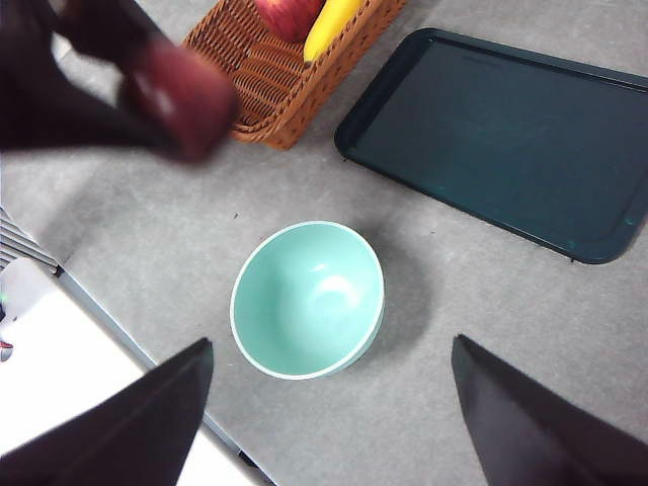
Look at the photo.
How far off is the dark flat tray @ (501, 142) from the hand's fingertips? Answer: 0.320 m
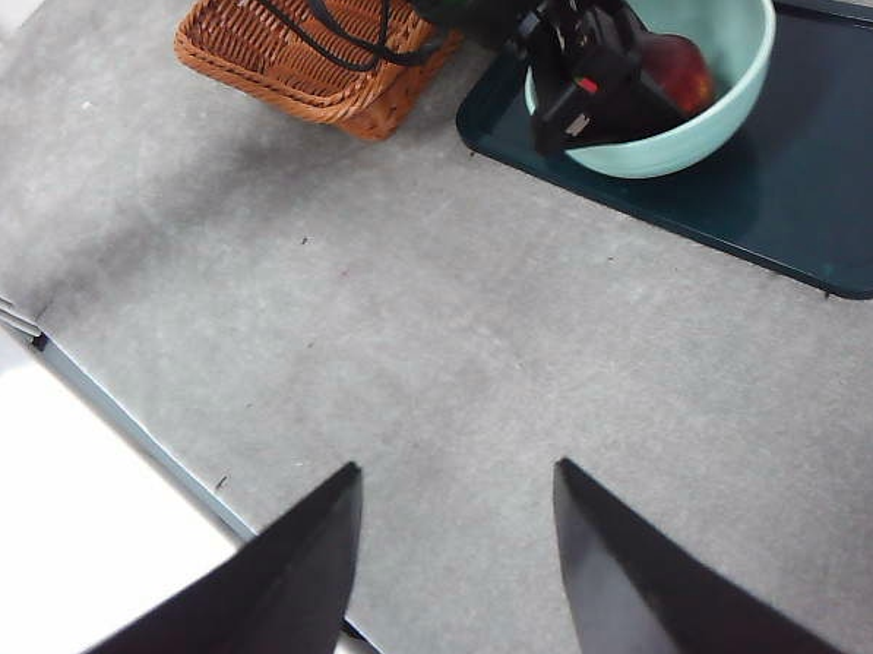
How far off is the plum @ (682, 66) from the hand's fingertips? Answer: 0.263 m
